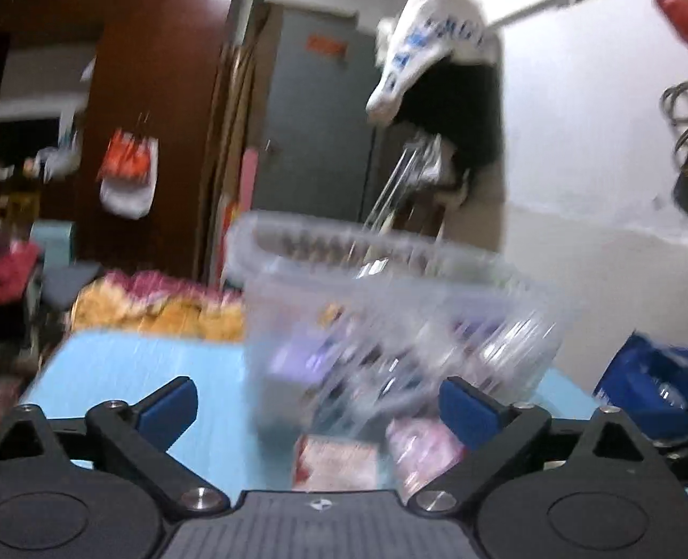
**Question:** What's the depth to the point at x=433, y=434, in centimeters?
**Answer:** About 24.6 centimeters.

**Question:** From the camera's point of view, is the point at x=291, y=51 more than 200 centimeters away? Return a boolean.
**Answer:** True

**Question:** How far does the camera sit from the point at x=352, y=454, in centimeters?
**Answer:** Maybe 21.5 centimeters.

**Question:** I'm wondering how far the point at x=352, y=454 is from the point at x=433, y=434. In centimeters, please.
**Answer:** Somewhere around 6.3 centimeters.

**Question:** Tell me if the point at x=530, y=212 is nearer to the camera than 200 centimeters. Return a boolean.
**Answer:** True

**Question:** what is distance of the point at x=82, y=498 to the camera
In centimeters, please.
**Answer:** Estimated at 4.7 centimeters.

